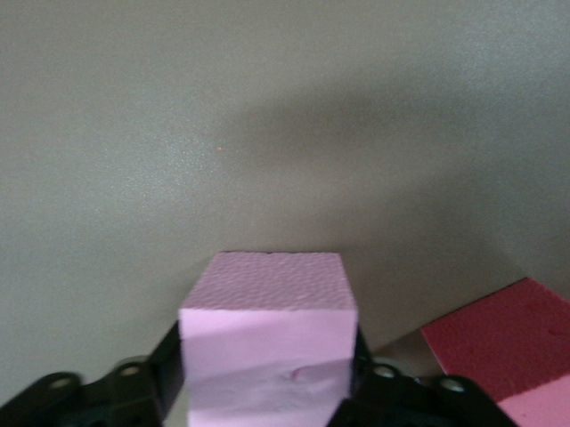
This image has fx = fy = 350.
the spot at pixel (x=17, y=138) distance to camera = 16.4 cm.
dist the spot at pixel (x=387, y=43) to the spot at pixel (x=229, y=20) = 7.1 cm.
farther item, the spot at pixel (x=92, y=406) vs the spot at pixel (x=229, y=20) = The spot at pixel (x=229, y=20).
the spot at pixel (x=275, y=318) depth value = 11.7 cm.
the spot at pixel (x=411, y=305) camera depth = 17.7 cm.
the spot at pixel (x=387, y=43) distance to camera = 15.2 cm.
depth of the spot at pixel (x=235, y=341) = 11.9 cm.
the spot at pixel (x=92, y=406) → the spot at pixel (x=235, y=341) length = 4.5 cm.
